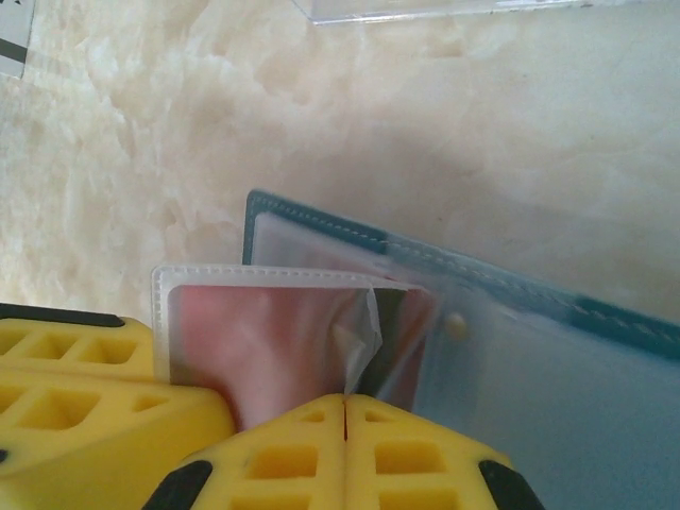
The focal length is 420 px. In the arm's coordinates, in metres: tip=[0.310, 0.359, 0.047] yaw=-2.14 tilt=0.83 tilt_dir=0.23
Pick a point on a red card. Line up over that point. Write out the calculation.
Red card: pixel (266, 328)
Spot straight below the gripper: (393, 398)
Gap right in the picture ≈ -0.006 m
Gap up in the picture ≈ 0.020 m
Picture right, in the arm's axes = (cos(yaw), sin(yaw)) = (cos(-2.14), sin(-2.14)) = (-0.539, -0.842)
Picture up, in the arm's axes = (-sin(yaw), cos(yaw)) = (0.842, -0.539)
Move = gap right × picture right + gap up × picture up = -0.006 × (-0.539, -0.842) + 0.020 × (0.842, -0.539) = (0.020, -0.006) m
New position = tip + move = (0.310, 0.359) + (0.020, -0.006) = (0.330, 0.353) m
Length of the move = √(0.020² + (-0.006)²) = 0.021 m
Lined up to begin with (within 0.02 m)? 0.021 ≥ 0.02, so no
